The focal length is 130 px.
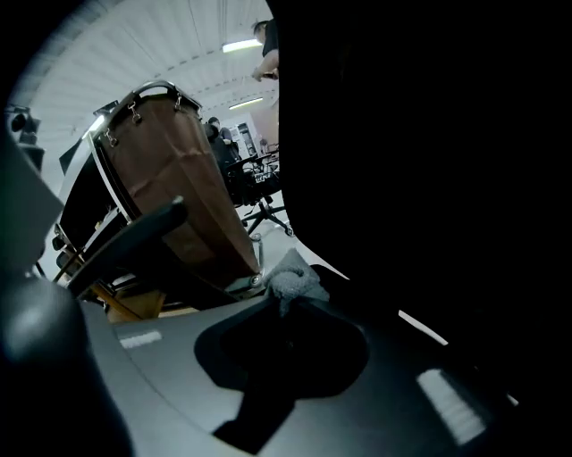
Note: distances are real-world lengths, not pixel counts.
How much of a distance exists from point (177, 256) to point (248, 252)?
329 mm

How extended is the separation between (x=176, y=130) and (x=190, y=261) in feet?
1.66

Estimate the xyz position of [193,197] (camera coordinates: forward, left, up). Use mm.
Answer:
(410, 325, 110)

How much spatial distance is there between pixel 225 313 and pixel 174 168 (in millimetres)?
488

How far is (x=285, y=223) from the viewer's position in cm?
125.3

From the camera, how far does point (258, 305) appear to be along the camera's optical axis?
8.0cm

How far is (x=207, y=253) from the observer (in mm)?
548

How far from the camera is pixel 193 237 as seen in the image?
0.49 m

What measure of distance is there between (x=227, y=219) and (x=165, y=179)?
0.936 ft

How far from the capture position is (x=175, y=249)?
18.00 inches

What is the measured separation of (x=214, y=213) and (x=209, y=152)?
318 millimetres

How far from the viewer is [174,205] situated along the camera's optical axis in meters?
0.12

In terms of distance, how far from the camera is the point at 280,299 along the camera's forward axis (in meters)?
0.10

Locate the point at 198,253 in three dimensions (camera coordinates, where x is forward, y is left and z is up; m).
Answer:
(0.525, 0.384, -0.108)

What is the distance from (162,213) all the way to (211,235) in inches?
17.12

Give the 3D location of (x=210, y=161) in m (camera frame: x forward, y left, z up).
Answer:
(0.517, 0.339, 0.303)

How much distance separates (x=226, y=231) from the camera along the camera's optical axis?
20.74 inches

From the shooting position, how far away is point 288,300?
0.10 meters
